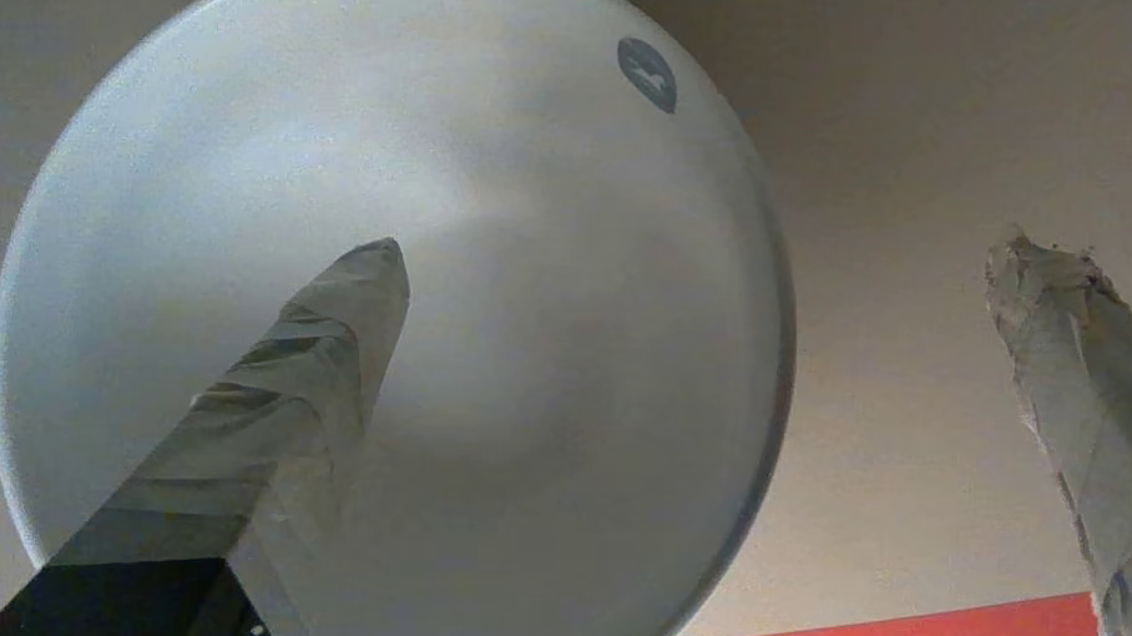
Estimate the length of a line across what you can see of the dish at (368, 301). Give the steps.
Real size ≈ 11.8 cm
Endpoints: (54, 147), (762, 494)
Size in pixels = √((762 - 54)² + (494 - 147)²) = 788 px
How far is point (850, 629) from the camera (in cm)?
16.3
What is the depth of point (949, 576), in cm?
16.2
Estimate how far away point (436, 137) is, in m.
0.155
